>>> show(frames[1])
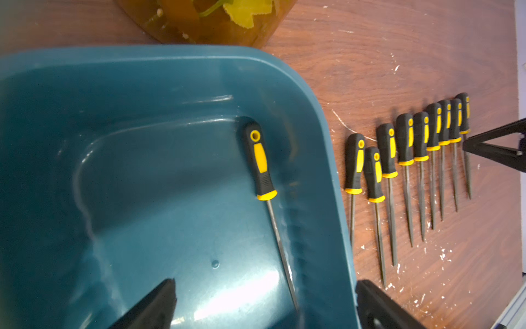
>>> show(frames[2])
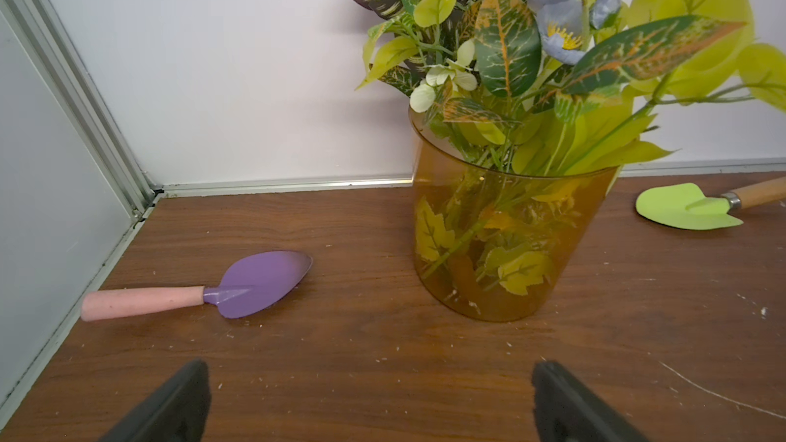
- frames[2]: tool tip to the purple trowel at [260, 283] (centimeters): 27.8
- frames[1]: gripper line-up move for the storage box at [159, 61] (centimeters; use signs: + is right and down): [-4.4, -9.4]
